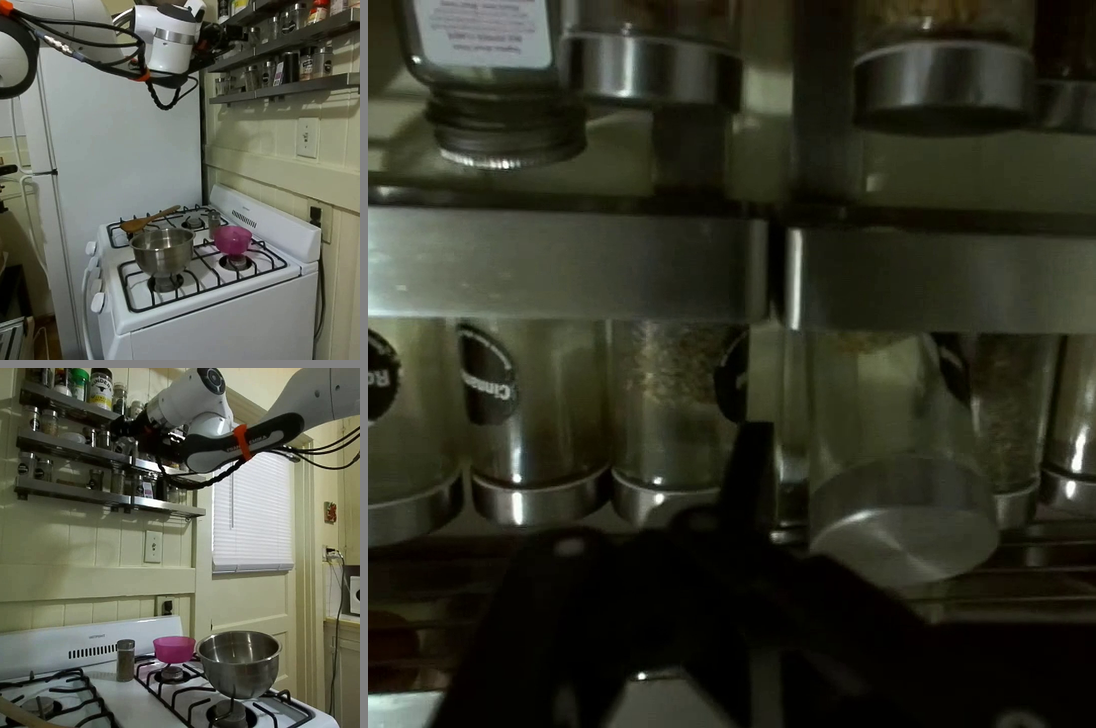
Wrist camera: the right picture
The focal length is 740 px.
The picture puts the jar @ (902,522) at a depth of 16.5cm.
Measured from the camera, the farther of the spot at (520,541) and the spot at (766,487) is the spot at (520,541).
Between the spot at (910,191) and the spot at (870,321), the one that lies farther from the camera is the spot at (910,191).
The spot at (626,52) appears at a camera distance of 17.3cm.
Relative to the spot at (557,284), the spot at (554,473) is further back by 6.2cm.
